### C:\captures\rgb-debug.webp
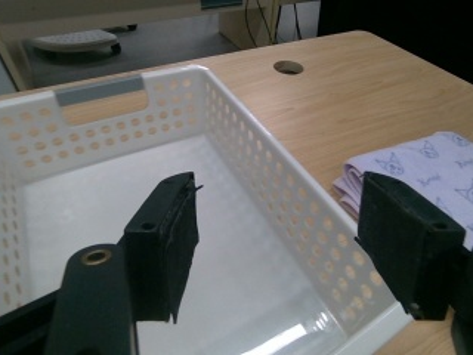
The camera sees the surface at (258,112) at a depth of forty-two centimetres.
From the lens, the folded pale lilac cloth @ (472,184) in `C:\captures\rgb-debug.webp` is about thirty centimetres away.
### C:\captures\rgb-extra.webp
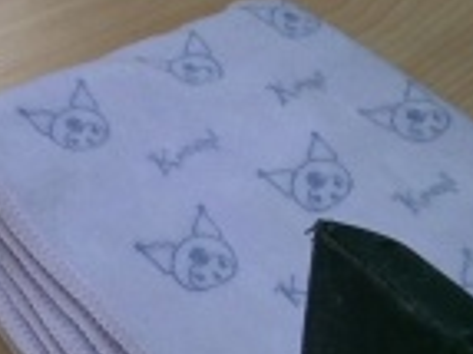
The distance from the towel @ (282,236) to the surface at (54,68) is thirteen centimetres.
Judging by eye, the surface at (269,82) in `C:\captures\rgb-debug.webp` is forty-eight centimetres from the camera.
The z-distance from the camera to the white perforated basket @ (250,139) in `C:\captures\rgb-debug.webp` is twenty-eight centimetres.
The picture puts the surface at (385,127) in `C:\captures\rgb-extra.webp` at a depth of twenty-seven centimetres.
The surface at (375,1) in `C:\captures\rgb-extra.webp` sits thirty-seven centimetres from the camera.
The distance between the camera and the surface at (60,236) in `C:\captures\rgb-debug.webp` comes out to twenty-eight centimetres.
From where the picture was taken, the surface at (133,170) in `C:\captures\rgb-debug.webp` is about thirty-four centimetres away.
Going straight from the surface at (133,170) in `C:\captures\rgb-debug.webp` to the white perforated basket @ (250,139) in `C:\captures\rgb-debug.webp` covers thirteen centimetres.
